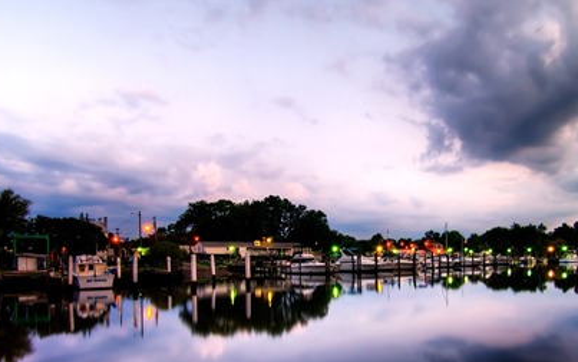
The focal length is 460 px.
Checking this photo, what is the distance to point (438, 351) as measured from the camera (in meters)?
23.9

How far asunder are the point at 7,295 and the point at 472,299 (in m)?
51.8

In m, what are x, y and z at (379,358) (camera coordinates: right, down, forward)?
(4.64, 9.02, 22.45)

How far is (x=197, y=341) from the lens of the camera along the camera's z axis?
27.8 m

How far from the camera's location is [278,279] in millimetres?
73448

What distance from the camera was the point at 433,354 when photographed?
917 inches

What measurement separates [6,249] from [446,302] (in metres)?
69.3

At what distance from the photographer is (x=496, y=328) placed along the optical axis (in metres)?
30.4

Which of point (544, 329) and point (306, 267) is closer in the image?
point (544, 329)

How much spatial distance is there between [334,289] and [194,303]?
2083cm

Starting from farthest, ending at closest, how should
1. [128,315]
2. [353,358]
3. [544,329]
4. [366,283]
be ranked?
[366,283] → [128,315] → [544,329] → [353,358]

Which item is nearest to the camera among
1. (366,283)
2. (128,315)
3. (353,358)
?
(353,358)

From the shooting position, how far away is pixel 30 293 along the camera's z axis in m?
55.2

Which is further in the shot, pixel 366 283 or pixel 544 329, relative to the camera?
pixel 366 283

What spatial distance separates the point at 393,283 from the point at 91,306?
41631 millimetres

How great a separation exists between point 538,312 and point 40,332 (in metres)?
38.4

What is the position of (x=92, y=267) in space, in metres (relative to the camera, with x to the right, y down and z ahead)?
(-23.01, 10.44, 55.52)

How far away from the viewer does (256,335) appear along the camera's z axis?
28.8 meters

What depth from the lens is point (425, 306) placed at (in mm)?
42419

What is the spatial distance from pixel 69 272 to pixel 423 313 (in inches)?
1585

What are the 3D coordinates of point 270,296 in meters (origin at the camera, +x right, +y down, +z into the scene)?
(-1.85, 12.63, 49.18)

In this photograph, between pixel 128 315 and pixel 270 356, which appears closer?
pixel 270 356

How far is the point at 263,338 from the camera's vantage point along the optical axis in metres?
27.9
